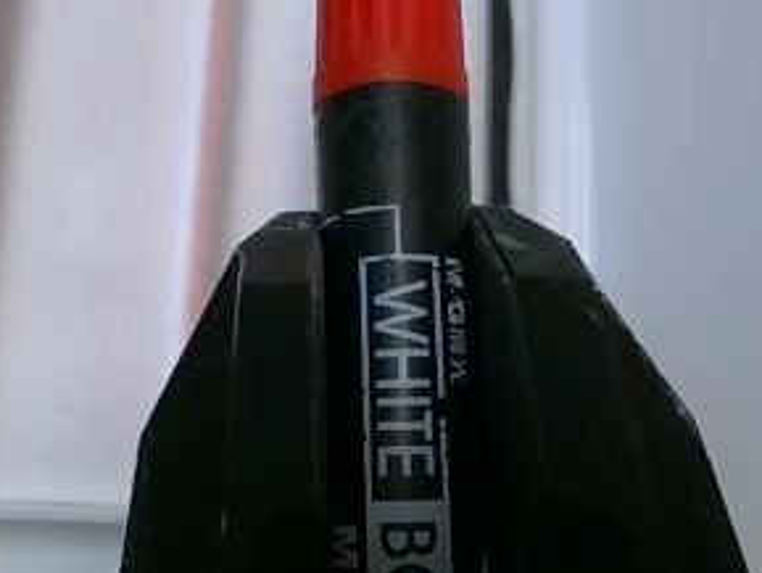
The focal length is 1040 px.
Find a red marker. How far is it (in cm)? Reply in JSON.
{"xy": [386, 56], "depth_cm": 11.6}
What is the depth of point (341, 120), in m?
0.116
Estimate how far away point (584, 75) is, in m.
0.172
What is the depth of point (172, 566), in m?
0.076
